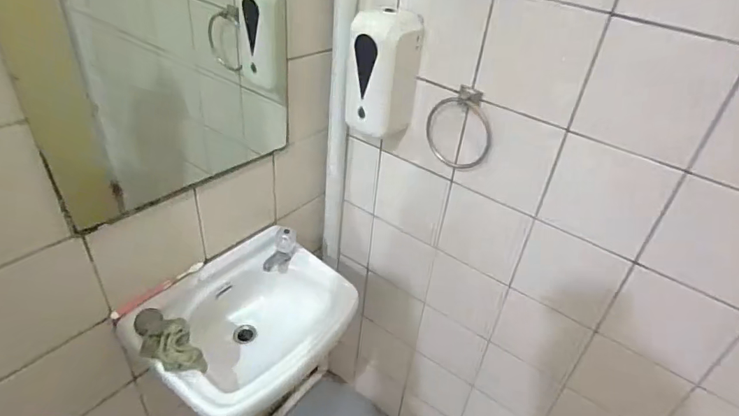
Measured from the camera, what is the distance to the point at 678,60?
0.633 m

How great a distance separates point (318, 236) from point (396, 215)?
24.6cm

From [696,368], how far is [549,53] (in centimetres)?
65.9

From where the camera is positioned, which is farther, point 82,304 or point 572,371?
point 572,371

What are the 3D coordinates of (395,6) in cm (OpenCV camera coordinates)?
(5.4, -40.7, 86.9)

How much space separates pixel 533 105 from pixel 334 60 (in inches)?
17.73

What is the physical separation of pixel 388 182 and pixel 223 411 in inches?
23.58

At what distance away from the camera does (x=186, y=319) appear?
2.986ft

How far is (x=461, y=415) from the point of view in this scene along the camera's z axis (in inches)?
51.29

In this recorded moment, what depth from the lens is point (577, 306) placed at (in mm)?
891

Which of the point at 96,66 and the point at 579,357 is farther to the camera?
the point at 96,66

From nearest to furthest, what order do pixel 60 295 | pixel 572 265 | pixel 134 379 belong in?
pixel 60 295, pixel 572 265, pixel 134 379

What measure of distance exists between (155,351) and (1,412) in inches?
9.11

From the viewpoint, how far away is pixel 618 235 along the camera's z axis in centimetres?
77.0

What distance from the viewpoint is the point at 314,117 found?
103.2cm

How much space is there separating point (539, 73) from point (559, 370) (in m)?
0.687

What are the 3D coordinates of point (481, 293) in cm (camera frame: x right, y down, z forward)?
(27.8, 21.0, 105.3)

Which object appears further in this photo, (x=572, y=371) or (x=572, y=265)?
(x=572, y=371)

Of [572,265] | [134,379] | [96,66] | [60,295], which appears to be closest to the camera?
[60,295]

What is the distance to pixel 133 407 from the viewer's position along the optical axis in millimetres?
1005

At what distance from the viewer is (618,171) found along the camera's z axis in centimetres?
73.2

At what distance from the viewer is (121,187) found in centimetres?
195.0

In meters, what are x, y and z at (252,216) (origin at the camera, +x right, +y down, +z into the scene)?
(-0.271, 0.019, 1.043)
